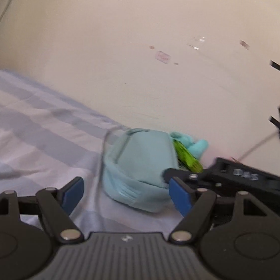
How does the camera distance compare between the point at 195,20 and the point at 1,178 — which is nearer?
the point at 1,178

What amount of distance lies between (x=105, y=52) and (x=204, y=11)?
0.995 feet

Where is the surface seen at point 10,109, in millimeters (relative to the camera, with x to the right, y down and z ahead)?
(-219, -52, 262)

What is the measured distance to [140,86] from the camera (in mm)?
492

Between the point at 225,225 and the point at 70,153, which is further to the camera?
the point at 70,153

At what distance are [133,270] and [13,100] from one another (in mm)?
367

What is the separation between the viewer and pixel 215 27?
43.0 cm

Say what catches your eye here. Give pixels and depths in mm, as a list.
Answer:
- pale teal zip pouch (139,170): 256 mm
- cream wall (130,50): 456 mm

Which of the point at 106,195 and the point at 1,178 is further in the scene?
the point at 106,195

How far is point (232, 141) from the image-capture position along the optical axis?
55.4 cm

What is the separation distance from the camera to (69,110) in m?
0.400

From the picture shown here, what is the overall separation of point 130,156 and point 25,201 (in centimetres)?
21.4

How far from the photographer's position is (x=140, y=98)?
50.3 cm

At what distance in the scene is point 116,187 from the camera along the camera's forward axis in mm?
213

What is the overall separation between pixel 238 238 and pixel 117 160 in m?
0.220

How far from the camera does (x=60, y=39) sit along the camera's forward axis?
17.17 inches

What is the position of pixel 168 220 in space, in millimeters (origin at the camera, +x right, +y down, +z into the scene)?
(39, 106, 231)

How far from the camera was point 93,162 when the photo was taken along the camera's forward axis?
0.864ft
